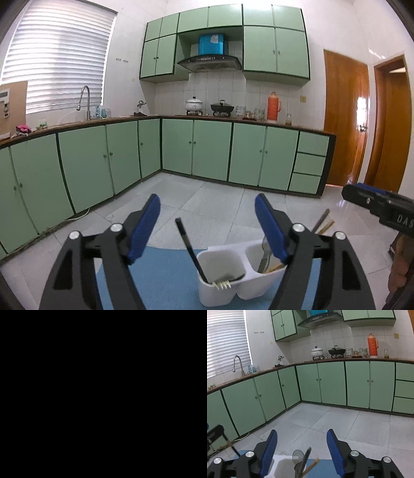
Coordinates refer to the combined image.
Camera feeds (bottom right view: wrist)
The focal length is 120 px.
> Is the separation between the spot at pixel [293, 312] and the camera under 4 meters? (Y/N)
Y
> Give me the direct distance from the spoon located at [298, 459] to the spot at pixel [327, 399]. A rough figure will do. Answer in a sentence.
My estimate is 1.8 meters.
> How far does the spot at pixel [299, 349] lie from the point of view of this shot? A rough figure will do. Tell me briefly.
2.6 meters.
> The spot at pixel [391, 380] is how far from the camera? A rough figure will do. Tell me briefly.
1.2 meters, roughly.
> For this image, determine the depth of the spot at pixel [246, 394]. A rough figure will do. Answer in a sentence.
The depth is 1.4 meters.
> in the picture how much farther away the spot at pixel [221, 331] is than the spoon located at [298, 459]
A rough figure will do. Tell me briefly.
1.1 meters farther.
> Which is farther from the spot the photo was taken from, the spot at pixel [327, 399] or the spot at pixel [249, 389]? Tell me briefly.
The spot at pixel [327, 399], by depth.
